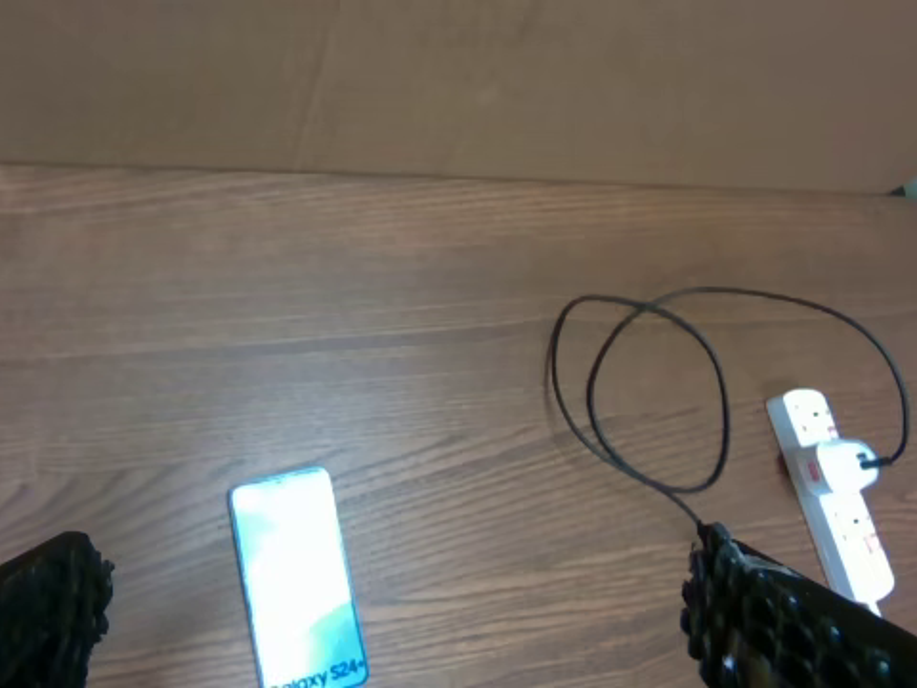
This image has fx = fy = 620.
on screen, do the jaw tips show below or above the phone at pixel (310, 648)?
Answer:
Above.
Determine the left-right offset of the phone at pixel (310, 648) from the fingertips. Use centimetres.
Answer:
6.6 cm left.
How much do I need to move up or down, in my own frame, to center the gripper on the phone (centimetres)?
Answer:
31.6 cm down.
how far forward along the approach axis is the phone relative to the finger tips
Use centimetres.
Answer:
22.9 cm.
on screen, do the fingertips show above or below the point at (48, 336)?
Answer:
Below.
